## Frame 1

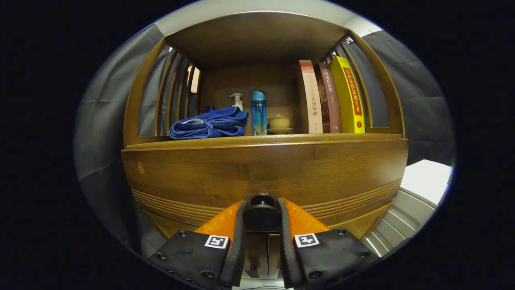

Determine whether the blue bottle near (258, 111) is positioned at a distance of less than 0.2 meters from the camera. No
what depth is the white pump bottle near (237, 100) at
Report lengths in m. ~0.475 meters
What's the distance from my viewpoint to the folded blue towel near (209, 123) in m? ~0.260 meters
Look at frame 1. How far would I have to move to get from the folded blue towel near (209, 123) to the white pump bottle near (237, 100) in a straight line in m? ~0.266 meters
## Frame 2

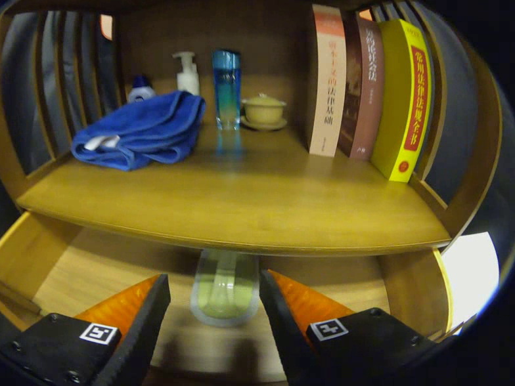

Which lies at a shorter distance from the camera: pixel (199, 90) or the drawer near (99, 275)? The drawer near (99, 275)
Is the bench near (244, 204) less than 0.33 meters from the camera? Yes
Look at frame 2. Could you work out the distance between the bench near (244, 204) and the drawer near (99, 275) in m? ~0.240 meters
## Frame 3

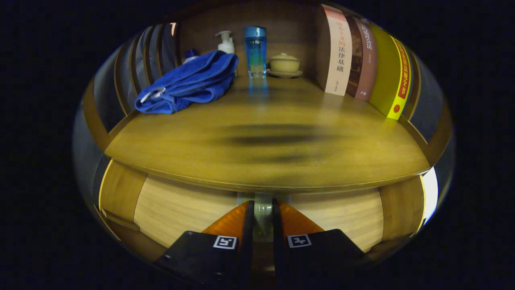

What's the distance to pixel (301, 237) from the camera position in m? ~0.062 meters
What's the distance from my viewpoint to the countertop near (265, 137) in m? ~0.111 meters
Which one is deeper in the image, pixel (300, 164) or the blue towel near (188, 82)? The blue towel near (188, 82)
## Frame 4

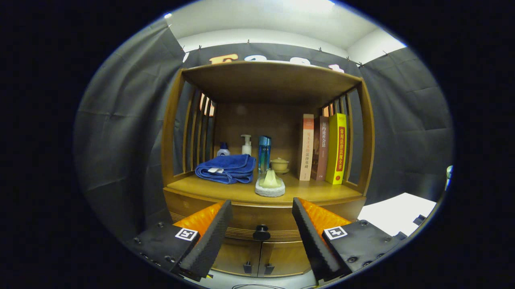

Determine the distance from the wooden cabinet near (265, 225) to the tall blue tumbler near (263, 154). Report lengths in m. ~0.374 meters
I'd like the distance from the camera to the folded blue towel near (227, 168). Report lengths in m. ~0.414 meters
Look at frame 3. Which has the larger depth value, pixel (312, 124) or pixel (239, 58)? Pixel (239, 58)
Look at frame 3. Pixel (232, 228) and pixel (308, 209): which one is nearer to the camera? Pixel (232, 228)
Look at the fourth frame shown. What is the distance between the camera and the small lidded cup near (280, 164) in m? ~0.561 meters
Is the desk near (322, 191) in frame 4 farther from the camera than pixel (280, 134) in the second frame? No
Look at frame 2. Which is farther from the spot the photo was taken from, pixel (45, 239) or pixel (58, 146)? Pixel (58, 146)
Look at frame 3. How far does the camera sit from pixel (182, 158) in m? ~0.096 meters
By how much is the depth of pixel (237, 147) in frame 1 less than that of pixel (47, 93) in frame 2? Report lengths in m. 0.032 meters
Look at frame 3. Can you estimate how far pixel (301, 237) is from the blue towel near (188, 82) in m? ~0.226 meters
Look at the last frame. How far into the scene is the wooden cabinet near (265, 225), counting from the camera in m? ~0.263 meters
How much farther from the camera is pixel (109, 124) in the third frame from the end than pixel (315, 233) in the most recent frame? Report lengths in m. 0.175 meters
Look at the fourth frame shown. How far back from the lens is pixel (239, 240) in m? ~0.262 meters
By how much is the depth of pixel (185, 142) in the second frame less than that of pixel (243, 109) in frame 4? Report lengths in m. 0.385 meters
